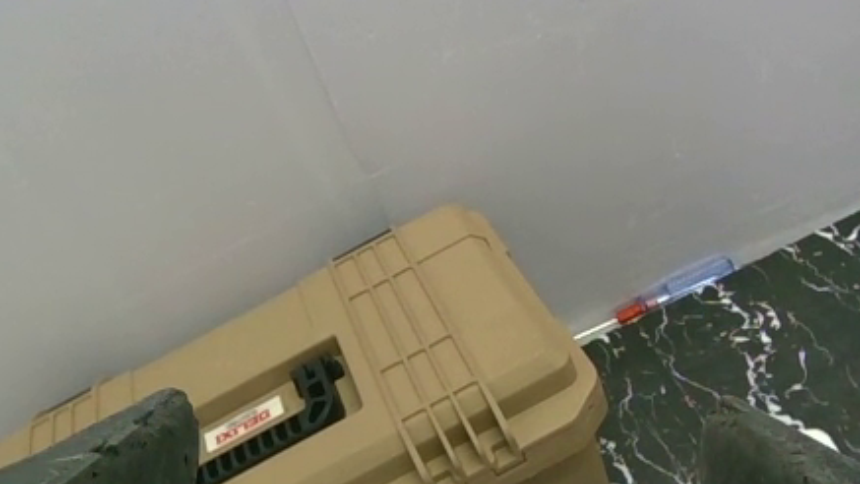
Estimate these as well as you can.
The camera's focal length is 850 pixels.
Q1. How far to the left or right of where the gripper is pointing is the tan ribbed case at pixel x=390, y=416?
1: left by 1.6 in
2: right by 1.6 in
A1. 1: left by 1.6 in

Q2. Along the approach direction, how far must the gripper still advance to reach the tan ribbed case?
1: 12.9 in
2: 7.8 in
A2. 2: 7.8 in

